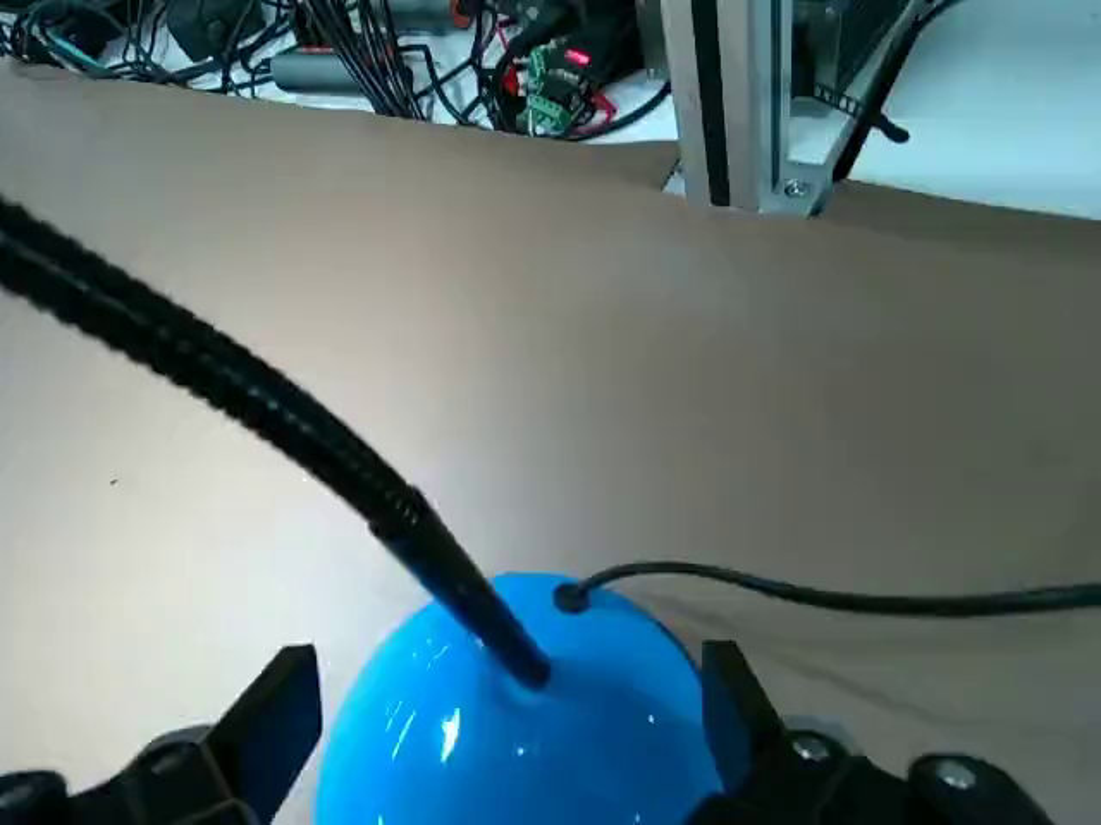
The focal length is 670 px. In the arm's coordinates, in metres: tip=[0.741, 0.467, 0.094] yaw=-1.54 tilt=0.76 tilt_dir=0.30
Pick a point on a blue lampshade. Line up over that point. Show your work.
Blue lampshade: at (437, 743)
Spot straight below the gripper: (516, 648)
Error right in the image ≈ -0.046 m
Error up in the image ≈ -0.010 m
Image right, in the arm's axes = (cos(yaw), sin(yaw)) = (cos(-1.54), sin(-1.54)) = (0.031, -1.000)
Image up, in the arm's axes = (-sin(yaw), cos(yaw)) = (1.000, 0.031)
Move = error right · image right + error up · image up = -0.046 · (0.031, -1.000) + (-0.010) · (1.000, 0.031) = (-0.011, 0.046) m
Goal = tip + move = (0.741, 0.467) + (-0.011, 0.046) = (0.730, 0.513) m
Length of the move = √((-0.011)² + 0.046²) = 0.047 m
Lined up already (within 0.02 m)? 0.047 ≥ 0.02, so no
